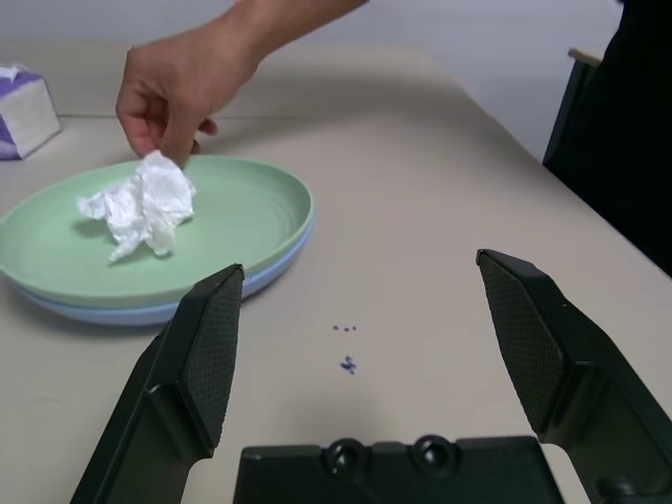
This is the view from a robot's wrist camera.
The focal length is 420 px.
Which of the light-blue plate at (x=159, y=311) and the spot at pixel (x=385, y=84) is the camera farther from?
The spot at pixel (x=385, y=84)
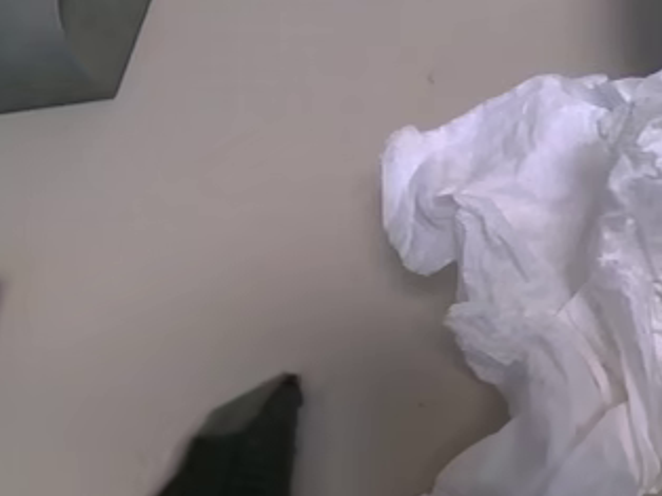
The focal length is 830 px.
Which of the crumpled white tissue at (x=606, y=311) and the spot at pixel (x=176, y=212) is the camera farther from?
The spot at pixel (x=176, y=212)
